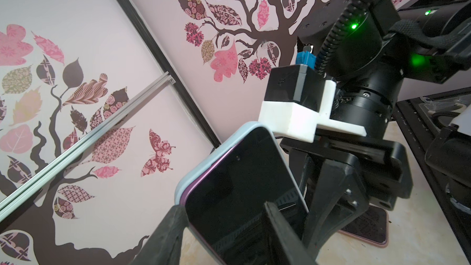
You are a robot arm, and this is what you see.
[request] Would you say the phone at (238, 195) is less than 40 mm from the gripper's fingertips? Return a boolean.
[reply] True
